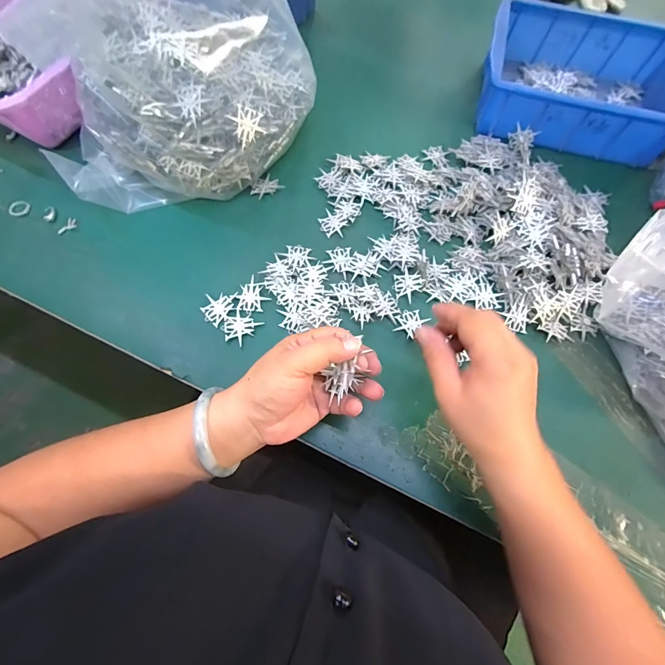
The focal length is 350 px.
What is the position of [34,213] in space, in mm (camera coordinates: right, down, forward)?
(-336, -135, 395)

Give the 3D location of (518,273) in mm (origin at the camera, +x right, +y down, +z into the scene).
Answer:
(201, -64, 383)

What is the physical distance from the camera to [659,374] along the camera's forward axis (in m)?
0.339

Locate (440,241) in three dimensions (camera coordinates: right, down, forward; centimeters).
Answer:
(12.2, -10.4, 40.1)

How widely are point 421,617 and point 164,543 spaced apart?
0.141m

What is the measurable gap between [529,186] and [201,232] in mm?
370

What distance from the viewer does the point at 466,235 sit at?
0.402 metres

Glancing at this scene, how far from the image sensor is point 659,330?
0.341 metres

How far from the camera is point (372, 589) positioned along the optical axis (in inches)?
7.33

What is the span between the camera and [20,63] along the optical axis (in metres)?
0.455

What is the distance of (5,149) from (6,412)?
911 millimetres

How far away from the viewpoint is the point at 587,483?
1.059 feet

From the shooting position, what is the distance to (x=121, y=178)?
395 mm

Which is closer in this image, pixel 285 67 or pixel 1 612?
pixel 1 612

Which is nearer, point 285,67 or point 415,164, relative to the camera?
point 285,67

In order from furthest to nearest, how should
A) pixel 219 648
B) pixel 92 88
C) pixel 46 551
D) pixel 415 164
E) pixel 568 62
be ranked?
1. pixel 568 62
2. pixel 415 164
3. pixel 92 88
4. pixel 46 551
5. pixel 219 648

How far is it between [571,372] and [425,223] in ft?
0.717

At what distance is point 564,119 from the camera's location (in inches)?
16.65

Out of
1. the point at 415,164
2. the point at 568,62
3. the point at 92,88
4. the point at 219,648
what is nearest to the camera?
the point at 219,648

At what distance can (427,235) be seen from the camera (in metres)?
0.405

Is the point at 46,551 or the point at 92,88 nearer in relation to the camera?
the point at 46,551

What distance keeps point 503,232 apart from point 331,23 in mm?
444

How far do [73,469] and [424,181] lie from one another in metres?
0.439
